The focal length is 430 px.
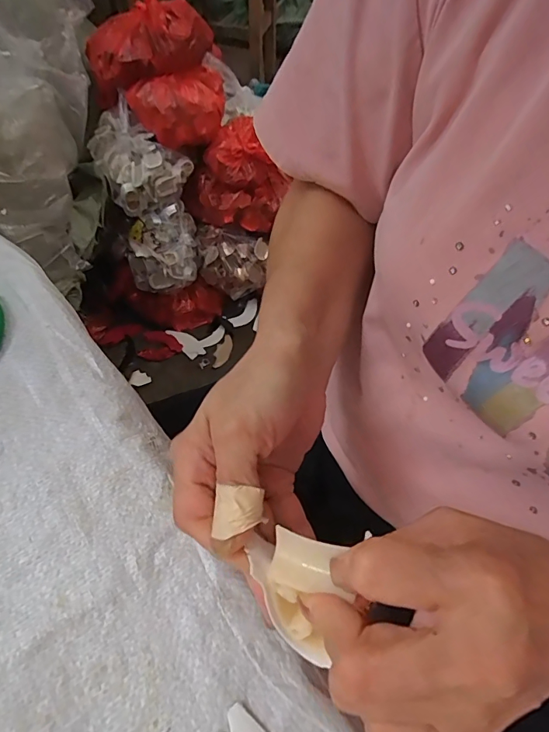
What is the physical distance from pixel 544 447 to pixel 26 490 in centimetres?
28.7

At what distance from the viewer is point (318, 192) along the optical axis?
30.0 centimetres

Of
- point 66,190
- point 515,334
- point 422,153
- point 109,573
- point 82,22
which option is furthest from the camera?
point 82,22

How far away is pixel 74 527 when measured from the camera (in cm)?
25.7

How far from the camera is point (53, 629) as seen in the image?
0.753 feet

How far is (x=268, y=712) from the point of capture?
0.725 ft

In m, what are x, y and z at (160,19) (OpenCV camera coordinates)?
(-0.246, -0.744, 0.915)

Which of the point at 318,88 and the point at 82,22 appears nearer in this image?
the point at 318,88

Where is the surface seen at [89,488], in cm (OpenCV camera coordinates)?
(-11.7, 7.7, 26.9)

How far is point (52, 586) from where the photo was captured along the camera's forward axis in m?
0.241

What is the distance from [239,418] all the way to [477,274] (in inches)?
4.95

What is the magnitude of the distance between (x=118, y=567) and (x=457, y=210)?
259 millimetres

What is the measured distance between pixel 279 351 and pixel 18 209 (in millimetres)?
818

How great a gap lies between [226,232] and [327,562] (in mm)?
1031

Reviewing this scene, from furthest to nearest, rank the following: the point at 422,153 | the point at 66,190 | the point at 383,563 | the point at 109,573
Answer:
the point at 66,190 → the point at 109,573 → the point at 422,153 → the point at 383,563

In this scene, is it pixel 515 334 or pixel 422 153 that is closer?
pixel 515 334

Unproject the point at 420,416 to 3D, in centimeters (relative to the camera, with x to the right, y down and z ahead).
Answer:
(8.7, 3.0, 26.2)

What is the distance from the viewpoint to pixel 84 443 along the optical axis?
11.13 inches

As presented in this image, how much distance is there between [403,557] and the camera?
5.73 inches

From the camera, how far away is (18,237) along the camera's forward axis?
2.681 ft

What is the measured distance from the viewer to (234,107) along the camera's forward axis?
1.100 metres

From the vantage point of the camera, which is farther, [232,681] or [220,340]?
[220,340]

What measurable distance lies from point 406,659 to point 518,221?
172 mm
